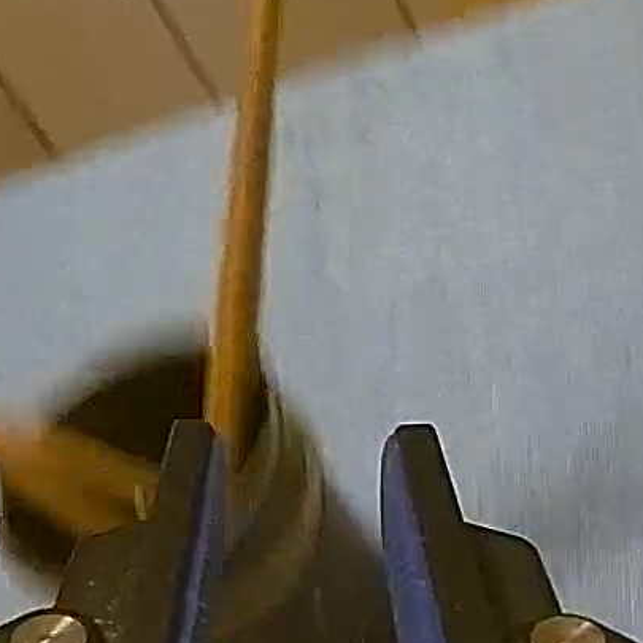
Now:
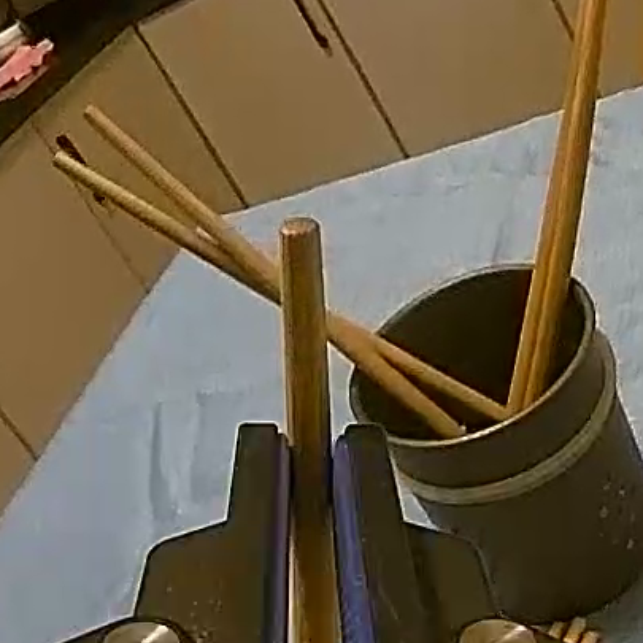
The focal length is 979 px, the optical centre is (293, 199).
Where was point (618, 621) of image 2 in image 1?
out of view
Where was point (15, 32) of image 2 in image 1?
out of view
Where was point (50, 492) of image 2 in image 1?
out of view
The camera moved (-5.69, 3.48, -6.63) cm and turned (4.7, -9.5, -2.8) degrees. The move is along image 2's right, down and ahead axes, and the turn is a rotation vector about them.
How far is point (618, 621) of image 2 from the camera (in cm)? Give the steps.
Same point in image 1: out of view, so can't triangulate
Depth ≈ 29.1 cm
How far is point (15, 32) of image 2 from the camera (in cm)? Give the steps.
Same point in image 1: out of view, so can't triangulate
Depth ≈ 188.1 cm
